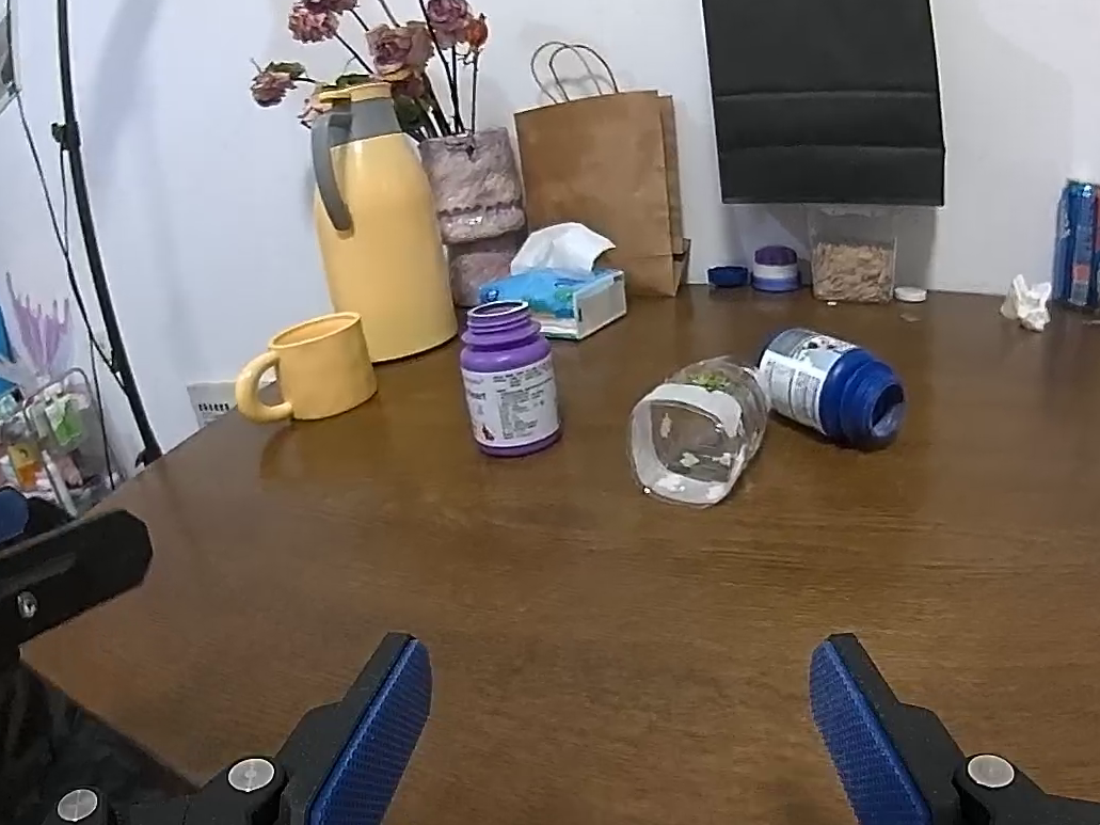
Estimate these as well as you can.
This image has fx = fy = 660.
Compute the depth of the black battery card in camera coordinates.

I can't answer that: there isn't a black battery card in the photo.

Give a pixel on the blue-and-white bottle, and its distance along the optical axis in centimeters.

(831, 386), 39.6 centimeters

Locate a yellow mug with one point.

(312, 381)

